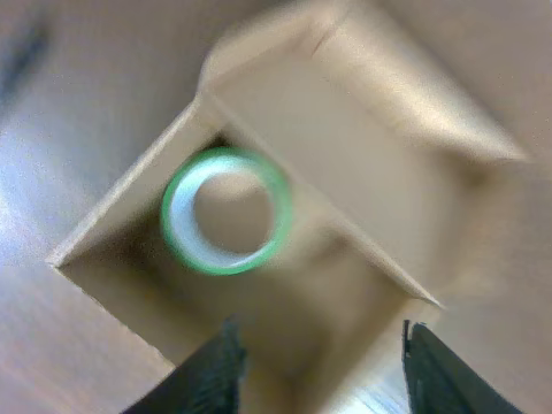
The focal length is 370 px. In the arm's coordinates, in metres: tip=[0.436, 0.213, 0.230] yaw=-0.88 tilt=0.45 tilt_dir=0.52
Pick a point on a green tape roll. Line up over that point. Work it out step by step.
Green tape roll: at (209, 259)
Where the gripper would land: (305, 248)
Offset right in the picture ≈ -0.076 m
Offset up in the picture ≈ -0.005 m
Picture right, in the arm's axes = (cos(yaw), sin(yaw)) = (cos(-0.88), sin(-0.88)) = (0.637, -0.771)
Picture up, in the arm's axes = (-sin(yaw), cos(yaw)) = (0.771, 0.637)
Move = offset right × picture right + offset up × picture up = -0.076 × (0.637, -0.771) + (-0.005) × (0.771, 0.637) = (-0.052, 0.055) m
Goal = tip + move = (0.436, 0.213) + (-0.052, 0.055) = (0.384, 0.268) m
Length of the move = √((-0.052)² + 0.055²) = 0.076 m
Lined up before moving (within 0.02 m)? 0.076 ≥ 0.02, so no
